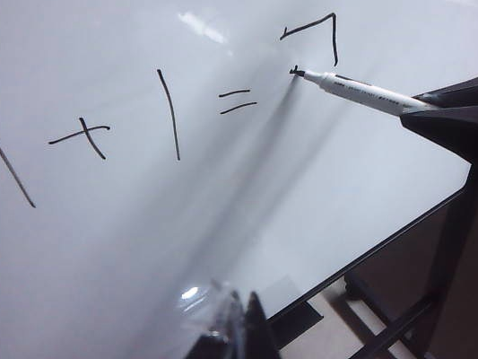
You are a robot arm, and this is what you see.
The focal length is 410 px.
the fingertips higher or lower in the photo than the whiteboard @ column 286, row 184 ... Lower.
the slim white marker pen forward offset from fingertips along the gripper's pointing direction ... 20.6 cm.
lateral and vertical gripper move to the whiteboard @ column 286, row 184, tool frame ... 1.2 cm to the right; 13.8 cm down.
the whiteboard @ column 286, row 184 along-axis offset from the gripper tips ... 25.1 cm.
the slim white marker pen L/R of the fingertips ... Right.
